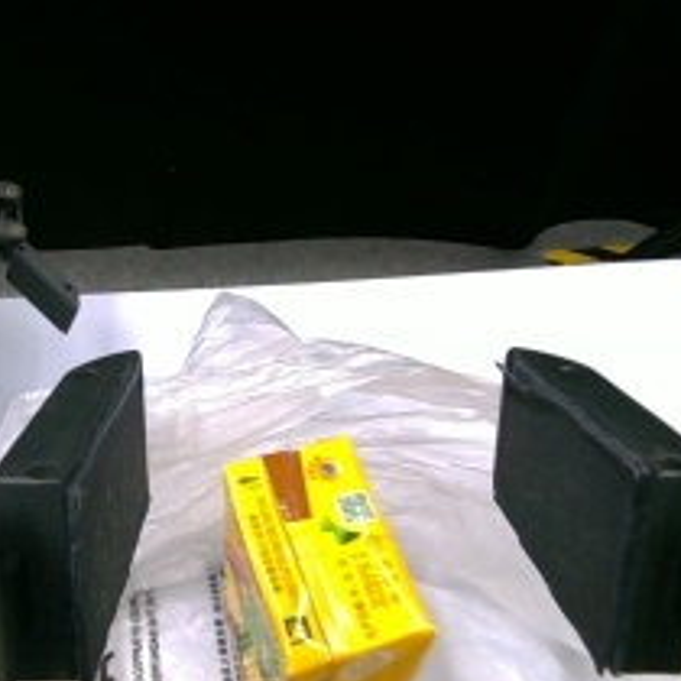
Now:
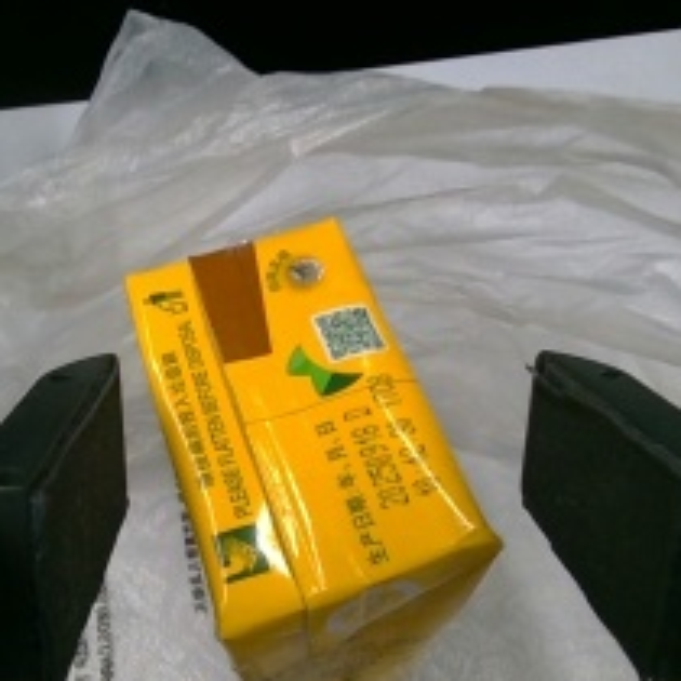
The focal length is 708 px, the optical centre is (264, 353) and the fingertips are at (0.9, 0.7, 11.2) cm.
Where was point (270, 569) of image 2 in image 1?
[313, 639]
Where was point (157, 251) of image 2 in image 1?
[229, 442]
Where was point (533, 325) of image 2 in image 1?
[465, 500]
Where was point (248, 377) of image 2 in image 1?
[298, 531]
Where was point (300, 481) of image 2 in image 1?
[329, 591]
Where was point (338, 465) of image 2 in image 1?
[350, 584]
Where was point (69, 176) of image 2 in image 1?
[179, 394]
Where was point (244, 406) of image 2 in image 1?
[297, 548]
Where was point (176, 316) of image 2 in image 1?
[256, 492]
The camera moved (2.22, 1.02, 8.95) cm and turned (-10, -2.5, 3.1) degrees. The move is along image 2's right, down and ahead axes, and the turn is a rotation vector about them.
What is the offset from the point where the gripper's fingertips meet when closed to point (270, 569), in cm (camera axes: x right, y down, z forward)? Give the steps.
Same point in image 1: (313, 639)
Lens distortion: small
Corrected for the turn = (313, 639) rotated by (10, 2.5, -3.1) degrees = (352, 501)
Shift in x = 352 - 270 = 82 px
Pixels from centre = 352 - 264 = 88 px
Depth = (focal length * move right - pixels from centre * move ahead) / shift = (708 * 2.22 - 88 * 8.95) / 82 = (1571.76 - 787.6) / 82 = 784.16 / 82 = 9.6 cm
Right of the camera = (x - centre x) * depth / focal length = (270 - 264) * 9.6 / 708 = 0.1 cm
Down from the camera = (y - centre y) * depth / focal length = (569 - 353) * 9.6 / 708 = 2.9 cm
From the fingertips = (right, down, depth) - fingertips = (0.1, 2.9, 9.6) - (0.9, 0.7, 11.2) = (-0.8, 2.2, -1.6) cm
Would closing now pinch that exact spot? maybe
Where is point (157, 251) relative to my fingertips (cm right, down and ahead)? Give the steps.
Same point in image 1: (229, 442)
Lens distortion: small
Corrected for the turn = (229, 442) rotated by (10, 2.5, -3.1) degrees = (262, 319)
Shift in x = 262 - 157 = 105 px
Pixels from centre = 262 - 264 = -2 px
Depth = (focal length * move right - pixels from centre * move ahead) / shift = (708 * 2.22 - (-2) * 8.95) / 105 = (1571.76 - (-17.9)) / 105 = 1589.66 / 105 = 15.1 cm
Right of the camera = (x - centre x) * depth / focal length = (157 - 264) * 15.1 / 708 = -2.3 cm
Down from the camera = (y - centre y) * depth / focal length = (251 - 353) * 15.1 / 708 = -2.2 cm
From the fingertips = (right, down, depth) - fingertips = (-2.3, -2.2, 15.1) - (0.9, 0.7, 11.2) = (-3.2, -2.9, 3.9) cm
Would closing now pinch that exact spot? no
